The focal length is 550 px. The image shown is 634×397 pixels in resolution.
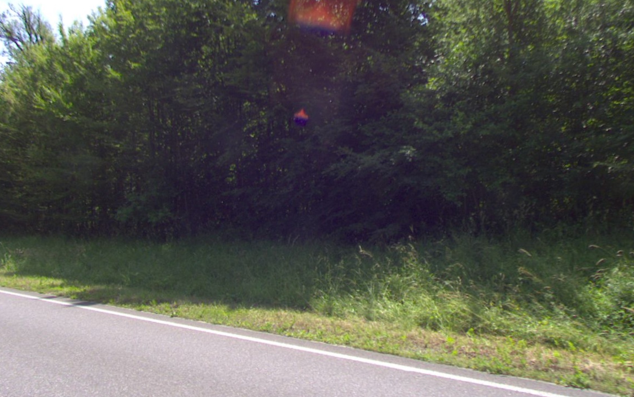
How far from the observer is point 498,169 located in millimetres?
11843

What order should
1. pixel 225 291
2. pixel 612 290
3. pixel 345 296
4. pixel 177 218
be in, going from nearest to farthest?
1. pixel 612 290
2. pixel 345 296
3. pixel 225 291
4. pixel 177 218

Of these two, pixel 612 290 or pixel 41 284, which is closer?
pixel 612 290

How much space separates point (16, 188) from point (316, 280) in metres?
24.9

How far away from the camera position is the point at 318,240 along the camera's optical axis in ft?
51.5

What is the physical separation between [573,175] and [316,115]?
6.32m

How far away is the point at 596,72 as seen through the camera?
11256mm

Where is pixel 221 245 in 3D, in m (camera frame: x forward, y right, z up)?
(16.98, -2.99, -1.44)

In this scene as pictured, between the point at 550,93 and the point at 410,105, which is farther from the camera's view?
the point at 410,105

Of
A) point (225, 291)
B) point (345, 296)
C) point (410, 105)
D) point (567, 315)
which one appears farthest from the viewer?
point (410, 105)

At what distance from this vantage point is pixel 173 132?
2216 centimetres

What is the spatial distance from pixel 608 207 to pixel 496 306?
16.2 ft

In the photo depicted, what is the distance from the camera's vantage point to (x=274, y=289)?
426 inches

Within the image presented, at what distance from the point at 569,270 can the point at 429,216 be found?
545 cm

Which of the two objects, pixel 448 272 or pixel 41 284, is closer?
pixel 448 272

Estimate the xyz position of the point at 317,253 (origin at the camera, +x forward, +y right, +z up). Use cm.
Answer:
(1370, -1, -133)

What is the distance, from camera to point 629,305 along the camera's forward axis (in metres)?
7.94

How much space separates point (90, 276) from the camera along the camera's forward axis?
14794 mm

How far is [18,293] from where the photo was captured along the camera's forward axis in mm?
11340

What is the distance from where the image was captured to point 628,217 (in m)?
11.6

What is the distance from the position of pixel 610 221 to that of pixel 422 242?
3972 mm

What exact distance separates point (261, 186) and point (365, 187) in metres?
4.39

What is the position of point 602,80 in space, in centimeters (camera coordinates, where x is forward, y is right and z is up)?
(1134, 561, 225)
